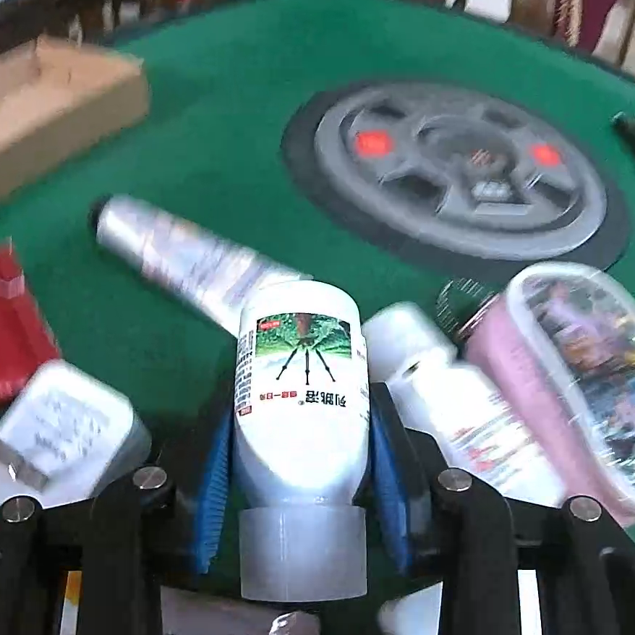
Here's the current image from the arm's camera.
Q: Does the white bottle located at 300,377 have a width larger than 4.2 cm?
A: No
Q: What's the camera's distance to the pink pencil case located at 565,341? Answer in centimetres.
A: It's roughly 13 cm from the lens.
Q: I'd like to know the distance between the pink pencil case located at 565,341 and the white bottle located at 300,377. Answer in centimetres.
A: Roughly 9 cm.
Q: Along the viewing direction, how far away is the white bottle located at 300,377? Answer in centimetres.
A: The depth is 10 cm.
